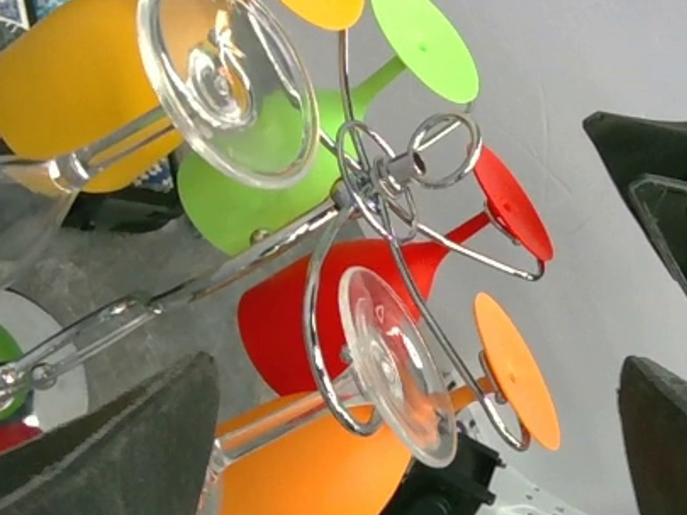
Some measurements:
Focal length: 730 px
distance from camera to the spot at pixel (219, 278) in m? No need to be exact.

In this image, the depth of the spot at pixel (219, 278) is roughly 0.31 m.

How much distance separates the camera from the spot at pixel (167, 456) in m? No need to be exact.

Relative to the camera, the spot at pixel (167, 456) sits at a depth of 0.12 m.

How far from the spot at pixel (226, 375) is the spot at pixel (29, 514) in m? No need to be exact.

The estimated distance from the spot at pixel (226, 375) to the spot at pixel (29, 514) is 0.59 m.

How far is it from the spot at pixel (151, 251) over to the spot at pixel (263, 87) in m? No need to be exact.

The vector from the spot at pixel (151, 251) to the spot at pixel (263, 87) has a length of 0.44 m.

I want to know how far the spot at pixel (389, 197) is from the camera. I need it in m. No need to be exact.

In camera coordinates, the spot at pixel (389, 197) has a depth of 0.31 m.

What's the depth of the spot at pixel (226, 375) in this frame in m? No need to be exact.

The estimated depth of the spot at pixel (226, 375) from the camera is 0.66 m.

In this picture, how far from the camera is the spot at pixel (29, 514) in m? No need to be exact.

From where the picture was taken, the spot at pixel (29, 514) is about 0.08 m away.

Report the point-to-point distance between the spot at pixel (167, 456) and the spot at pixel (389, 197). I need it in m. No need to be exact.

Measured in 3D, the distance from the spot at pixel (167, 456) to the spot at pixel (389, 197) is 0.21 m.

